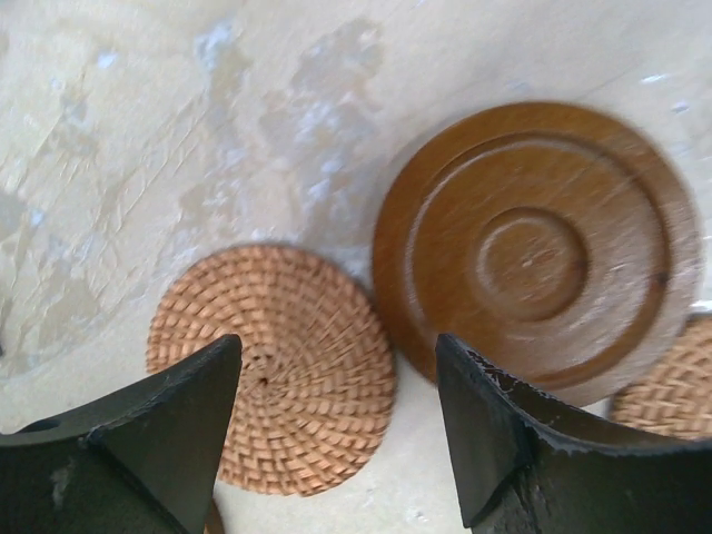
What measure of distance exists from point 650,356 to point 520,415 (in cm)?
10.4

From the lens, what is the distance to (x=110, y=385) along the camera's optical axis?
0.20 meters

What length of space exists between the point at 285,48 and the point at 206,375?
0.404 feet

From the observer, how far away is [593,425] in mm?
72

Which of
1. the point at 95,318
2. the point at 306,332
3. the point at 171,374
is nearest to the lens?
the point at 171,374

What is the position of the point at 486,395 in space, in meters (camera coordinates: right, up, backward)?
(0.027, -0.026, -0.092)

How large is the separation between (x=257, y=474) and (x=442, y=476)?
0.258ft

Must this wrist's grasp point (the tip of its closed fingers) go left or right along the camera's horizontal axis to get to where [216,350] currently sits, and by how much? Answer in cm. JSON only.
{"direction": "left", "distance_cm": 3.3}

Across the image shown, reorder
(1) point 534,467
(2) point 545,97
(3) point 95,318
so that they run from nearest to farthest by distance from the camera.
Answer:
1. (1) point 534,467
2. (2) point 545,97
3. (3) point 95,318

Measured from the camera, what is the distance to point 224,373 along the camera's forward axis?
0.13 meters

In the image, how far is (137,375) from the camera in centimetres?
19.3

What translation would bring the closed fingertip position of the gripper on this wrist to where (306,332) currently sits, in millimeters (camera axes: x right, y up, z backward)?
(-14, 0, -24)

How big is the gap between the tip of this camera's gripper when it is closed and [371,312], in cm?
2.4

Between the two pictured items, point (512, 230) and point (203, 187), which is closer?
point (512, 230)

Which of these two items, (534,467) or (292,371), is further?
(292,371)

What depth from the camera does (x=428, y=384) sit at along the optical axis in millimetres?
172

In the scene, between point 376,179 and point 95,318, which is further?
point 95,318

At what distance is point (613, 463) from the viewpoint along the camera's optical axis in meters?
0.05

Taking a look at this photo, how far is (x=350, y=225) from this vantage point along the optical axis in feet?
0.55

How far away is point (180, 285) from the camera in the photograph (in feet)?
0.58

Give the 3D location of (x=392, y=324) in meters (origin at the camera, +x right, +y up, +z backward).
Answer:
(0.012, -0.020, -0.165)

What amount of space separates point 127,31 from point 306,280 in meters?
0.12

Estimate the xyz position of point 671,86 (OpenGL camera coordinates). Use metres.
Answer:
(0.104, 0.062, -0.144)

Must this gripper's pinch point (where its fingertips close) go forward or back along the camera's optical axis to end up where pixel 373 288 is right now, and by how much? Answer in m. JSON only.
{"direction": "forward", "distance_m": 0.020}

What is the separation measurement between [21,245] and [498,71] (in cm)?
21.5

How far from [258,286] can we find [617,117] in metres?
0.14

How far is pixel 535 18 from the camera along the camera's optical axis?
14.8cm
